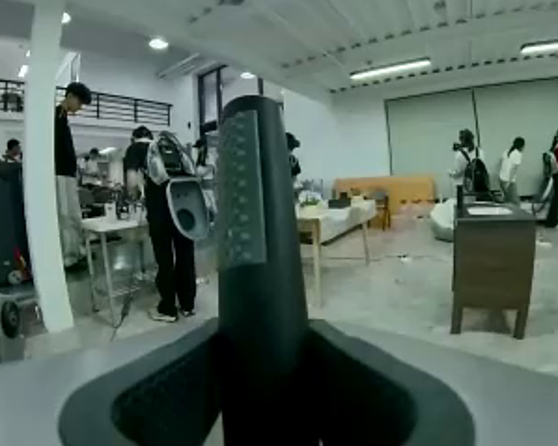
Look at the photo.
Q: Compare the depth of the surface at <445, 69> and the surface at <486, 56>. Which is farther?
(1) the surface at <445, 69> (2) the surface at <486, 56>
A: (1) the surface at <445, 69>
Q: Depth of the surface at <351, 27> from the viewer?
(1) 6.75 m (2) 10.22 m (3) 4.45 m (4) 2.94 m
A: (4) 2.94 m
Q: how far apart the surface at <271, 75> and the surface at <286, 81>
(1) 0.84 m (2) 0.22 m (3) 1.64 m (4) 0.43 m
A: (4) 0.43 m
Q: Which is at less depth: the surface at <351, 111> or the surface at <282, 69>?
(1) the surface at <282, 69> (2) the surface at <351, 111>
A: (1) the surface at <282, 69>
